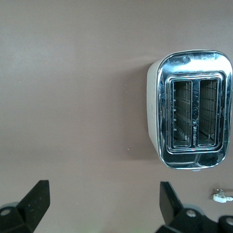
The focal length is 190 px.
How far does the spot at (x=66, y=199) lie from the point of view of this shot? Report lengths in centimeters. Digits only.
61.7
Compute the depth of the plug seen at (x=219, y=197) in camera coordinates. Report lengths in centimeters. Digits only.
58.5
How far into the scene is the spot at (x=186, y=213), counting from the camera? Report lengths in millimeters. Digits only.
103
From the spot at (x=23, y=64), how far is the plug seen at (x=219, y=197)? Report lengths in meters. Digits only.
0.721
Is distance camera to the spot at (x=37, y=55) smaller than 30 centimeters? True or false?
false
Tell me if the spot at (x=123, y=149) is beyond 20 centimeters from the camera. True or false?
true
